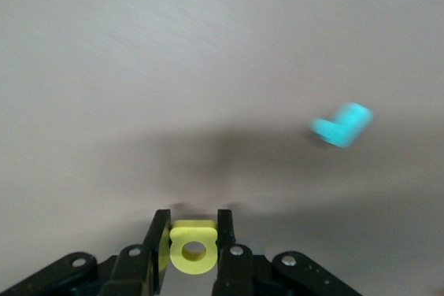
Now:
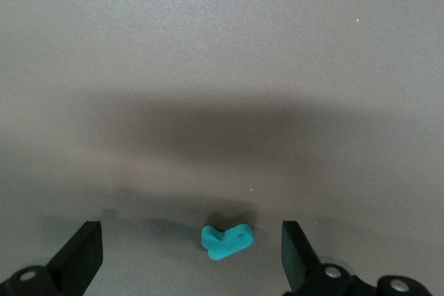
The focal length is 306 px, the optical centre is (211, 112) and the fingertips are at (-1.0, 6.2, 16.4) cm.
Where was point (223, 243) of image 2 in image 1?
[341, 125]
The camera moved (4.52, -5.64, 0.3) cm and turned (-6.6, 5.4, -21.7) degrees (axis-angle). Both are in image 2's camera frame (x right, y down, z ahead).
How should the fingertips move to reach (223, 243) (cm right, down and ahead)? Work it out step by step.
Match in image 1: (341, 125)
Lens distortion: small
Without the rotation = (341, 125) rotated by (6.6, -5.4, 21.7) degrees = (301, 131)
Disparity in y = 131 - 243 = -112 px
Pixels from centre = 131 - 112 = 19 px
Depth = (focal length * move down - pixels from centre * move ahead) / disparity = (306 * (-5.64) - 19 * 0.3) / (-112) = (-1725.84 - 5.7) / (-112) = -1731.54 / (-112) = 15.5 cm
Right of the camera = (x - centre x) * depth / focal length = (223 - 211) * 15.5 / 306 = 0.6 cm
Down from the camera = (y - centre y) * depth / focal length = (243 - 112) * 15.5 / 306 = 6.6 cm
Offset = (right, down, depth) - fingertips = (0.6, 6.6, 15.5) - (-1.0, 6.2, 16.4) = (1.6, 0.4, -0.9) cm
Between the fingers? yes
